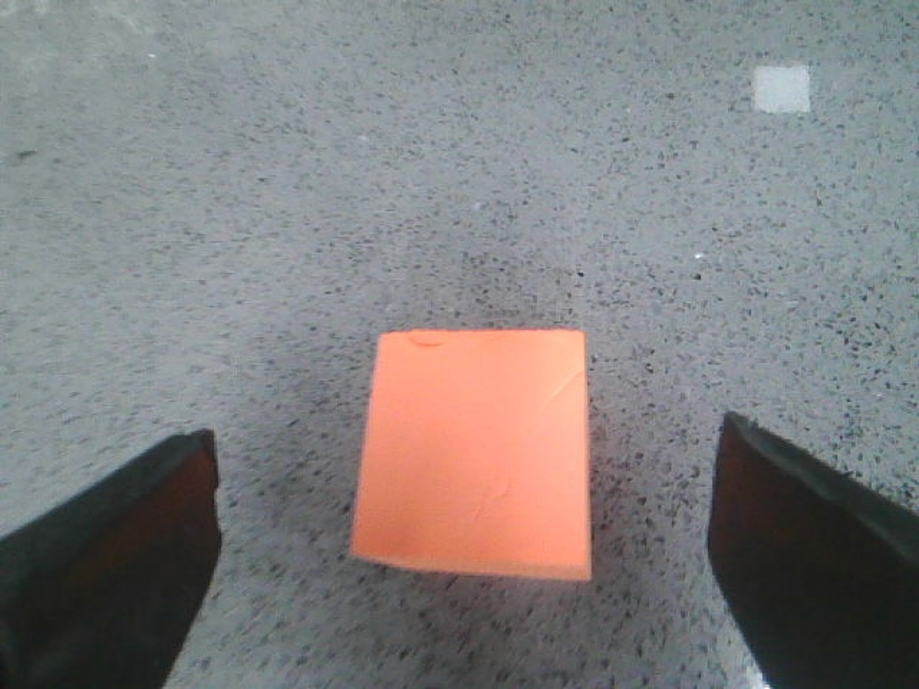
**Could you tell me whether the orange cube would fit into a gap 12 centimeters wide?**
Yes.

**Please report the distance between the lens and the orange cube.**
The orange cube has a depth from the camera of 17.6 centimeters.

